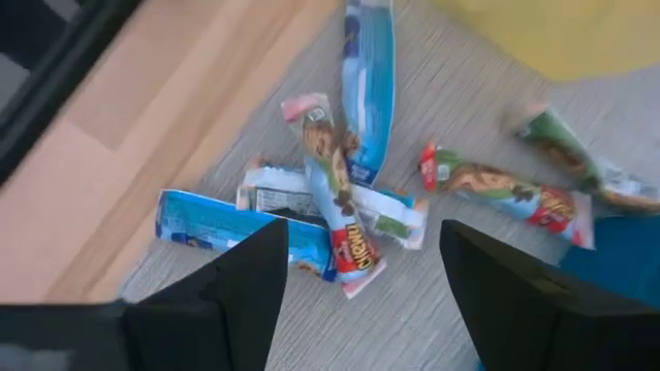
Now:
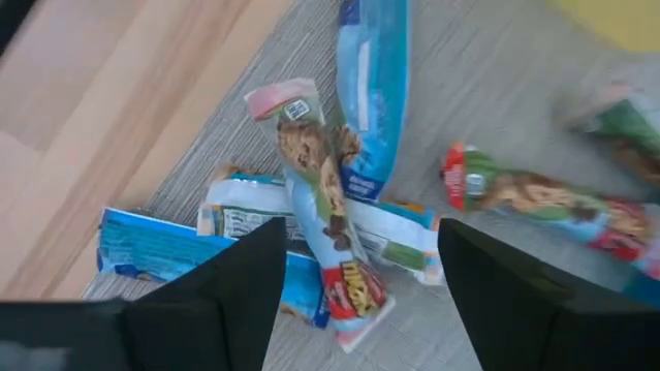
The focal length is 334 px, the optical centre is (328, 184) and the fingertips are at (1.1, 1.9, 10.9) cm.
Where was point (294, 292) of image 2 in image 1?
[310, 252]
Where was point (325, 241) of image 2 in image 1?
[335, 209]
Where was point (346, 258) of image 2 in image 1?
[350, 222]
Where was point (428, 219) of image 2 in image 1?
[410, 201]
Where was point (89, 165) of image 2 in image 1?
[149, 158]
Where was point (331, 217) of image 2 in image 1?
[339, 191]
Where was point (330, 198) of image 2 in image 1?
[338, 178]
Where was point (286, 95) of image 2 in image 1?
[309, 104]
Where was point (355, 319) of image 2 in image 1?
[357, 271]
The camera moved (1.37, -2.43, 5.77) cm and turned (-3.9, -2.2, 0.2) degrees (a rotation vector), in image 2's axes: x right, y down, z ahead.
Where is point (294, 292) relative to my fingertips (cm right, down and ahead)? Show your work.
Match in image 1: (310, 252)
Lens distortion: small
Without the rotation = (310, 252) rotated by (3.9, 2.2, -0.2) degrees = (323, 229)
Shift in y = 229 - 292 = -63 px
Pixels from centre = 229 - 184 = 45 px
Depth = (focal length * move down - pixels from centre * move ahead) / shift = (334 * (-2.43) - 45 * 5.77) / (-63) = (-811.62 - 259.65) / (-63) = -1071.27 / (-63) = 17.0 cm
Right of the camera = (x - centre x) * depth / focal length = (294 - 328) * 17.0 / 334 = -1.7 cm
Down from the camera = (y - centre y) * depth / focal length = (292 - 184) * 17.0 / 334 = 5.5 cm
From the fingertips = (right, down, depth) - fingertips = (-1.7, 5.5, 17.0) - (1.1, 1.9, 10.9) = (-2.8, 3.6, 6.1) cm
Between the fingers? no
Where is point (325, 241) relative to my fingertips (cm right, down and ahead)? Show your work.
Match in image 1: (335, 209)
Lens distortion: small
Without the rotation = (335, 209) rotated by (3.9, 2.2, -0.2) degrees = (348, 186)
Shift in y = 186 - 241 = -55 px
Pixels from centre = 186 - 184 = 2 px
Depth = (focal length * move down - pixels from centre * move ahead) / shift = (334 * (-2.43) - 2 * 5.77) / (-55) = (-811.62 - 11.54) / (-55) = -823.16 / (-55) = 15.0 cm
Right of the camera = (x - centre x) * depth / focal length = (325 - 328) * 15.0 / 334 = -0.1 cm
Down from the camera = (y - centre y) * depth / focal length = (241 - 184) * 15.0 / 334 = 2.6 cm
From the fingertips = (right, down, depth) - fingertips = (-0.1, 2.6, 15.0) - (1.1, 1.9, 10.9) = (-1.2, 0.7, 4.1) cm
Between the fingers? no
